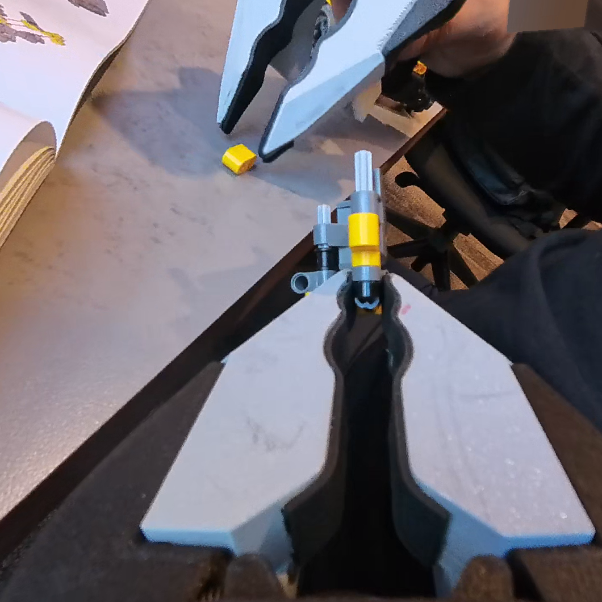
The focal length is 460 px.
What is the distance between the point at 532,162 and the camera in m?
0.34

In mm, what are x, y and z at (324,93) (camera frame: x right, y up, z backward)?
(12, 85, -194)

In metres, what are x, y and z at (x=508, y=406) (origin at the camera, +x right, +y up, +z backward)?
(0.039, -0.020, -0.079)

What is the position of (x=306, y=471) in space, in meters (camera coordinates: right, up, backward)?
(0.002, -0.027, -0.072)

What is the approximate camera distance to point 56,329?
0.12m

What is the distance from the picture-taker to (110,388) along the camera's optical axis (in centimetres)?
11.4

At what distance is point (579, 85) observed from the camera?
0.29 metres

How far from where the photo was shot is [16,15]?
0.570 feet

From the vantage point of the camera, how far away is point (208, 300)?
14.7 cm

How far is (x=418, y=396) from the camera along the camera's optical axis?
0.08 m

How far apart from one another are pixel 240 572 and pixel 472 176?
3.913 feet

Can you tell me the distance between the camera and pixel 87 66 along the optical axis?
17.2 cm

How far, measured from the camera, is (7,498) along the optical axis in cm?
9.2
